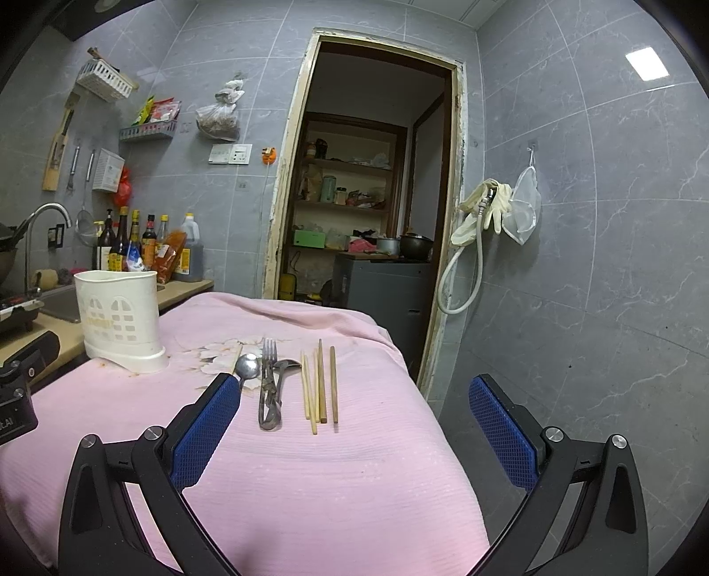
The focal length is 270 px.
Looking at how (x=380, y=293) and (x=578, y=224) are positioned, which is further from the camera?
(x=380, y=293)

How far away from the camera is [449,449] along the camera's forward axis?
0.239 metres

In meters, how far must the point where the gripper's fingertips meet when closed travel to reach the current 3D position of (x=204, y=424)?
0.075

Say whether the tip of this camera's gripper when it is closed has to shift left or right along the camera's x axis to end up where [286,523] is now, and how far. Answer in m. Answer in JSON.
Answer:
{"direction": "left", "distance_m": 0.046}

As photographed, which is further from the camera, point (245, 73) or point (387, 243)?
point (387, 243)

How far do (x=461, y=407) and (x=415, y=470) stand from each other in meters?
0.985

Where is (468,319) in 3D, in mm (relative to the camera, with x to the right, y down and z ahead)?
(504, 102, 1097)

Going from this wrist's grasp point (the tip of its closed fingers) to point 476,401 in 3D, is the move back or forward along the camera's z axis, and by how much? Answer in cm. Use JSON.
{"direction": "back", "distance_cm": 3.1}

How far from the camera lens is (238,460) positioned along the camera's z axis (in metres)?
0.184

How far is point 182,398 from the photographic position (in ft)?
0.799

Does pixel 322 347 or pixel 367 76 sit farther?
pixel 367 76

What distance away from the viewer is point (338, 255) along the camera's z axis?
1749mm

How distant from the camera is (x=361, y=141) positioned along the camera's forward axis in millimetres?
2191

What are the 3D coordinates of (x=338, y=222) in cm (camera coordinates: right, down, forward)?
(-11.5, -63.2, 229.5)

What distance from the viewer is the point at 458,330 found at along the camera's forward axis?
1127 mm

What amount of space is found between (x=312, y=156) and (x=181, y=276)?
1707mm

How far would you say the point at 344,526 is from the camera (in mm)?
138

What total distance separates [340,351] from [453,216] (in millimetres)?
862

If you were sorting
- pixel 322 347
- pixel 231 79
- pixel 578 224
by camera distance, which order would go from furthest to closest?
pixel 231 79 > pixel 578 224 > pixel 322 347

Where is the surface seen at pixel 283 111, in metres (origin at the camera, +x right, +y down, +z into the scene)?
(-0.272, -0.733, 0.881)

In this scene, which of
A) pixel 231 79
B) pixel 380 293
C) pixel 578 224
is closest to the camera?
pixel 578 224

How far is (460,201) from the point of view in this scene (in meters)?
1.046

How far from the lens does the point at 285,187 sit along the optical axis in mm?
965

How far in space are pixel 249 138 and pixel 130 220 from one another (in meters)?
0.610

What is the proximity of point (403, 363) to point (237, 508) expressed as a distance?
403 millimetres

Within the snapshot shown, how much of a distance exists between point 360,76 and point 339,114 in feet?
1.634

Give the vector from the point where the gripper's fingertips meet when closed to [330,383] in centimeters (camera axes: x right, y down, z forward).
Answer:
(-2.9, 7.9, 22.0)
